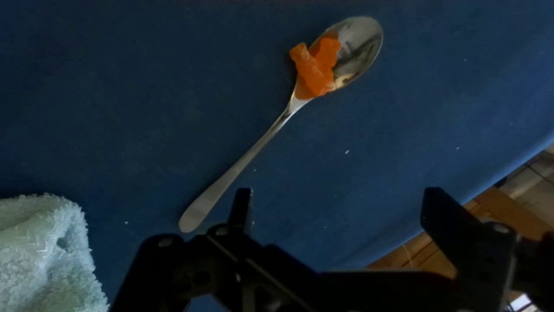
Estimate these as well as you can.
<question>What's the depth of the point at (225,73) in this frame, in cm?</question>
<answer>17.8 centimeters</answer>
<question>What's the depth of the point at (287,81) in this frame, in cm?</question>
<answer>18.7 centimeters</answer>
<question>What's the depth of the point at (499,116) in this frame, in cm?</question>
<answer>22.9 centimeters</answer>
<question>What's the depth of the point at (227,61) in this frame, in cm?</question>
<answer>17.5 centimeters</answer>
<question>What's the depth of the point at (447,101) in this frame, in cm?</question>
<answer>21.5 centimeters</answer>
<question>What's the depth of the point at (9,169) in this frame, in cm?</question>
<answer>18.0 centimeters</answer>
